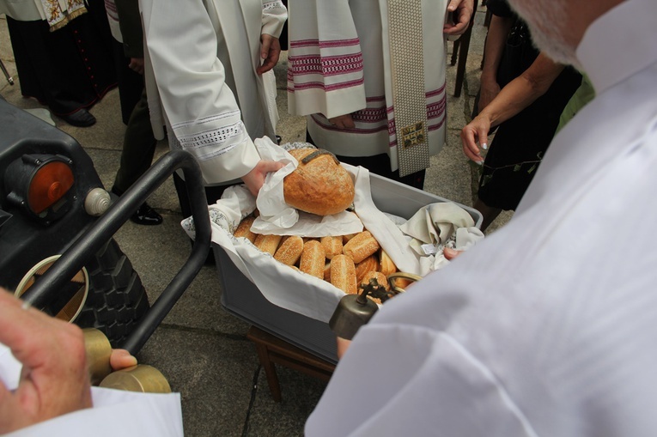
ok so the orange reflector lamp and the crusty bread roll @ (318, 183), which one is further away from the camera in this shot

crusty bread roll

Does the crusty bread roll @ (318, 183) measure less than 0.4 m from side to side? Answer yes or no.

yes

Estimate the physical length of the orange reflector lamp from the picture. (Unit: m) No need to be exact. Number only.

0.1

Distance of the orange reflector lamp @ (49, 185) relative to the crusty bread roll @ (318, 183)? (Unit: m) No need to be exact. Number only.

0.6

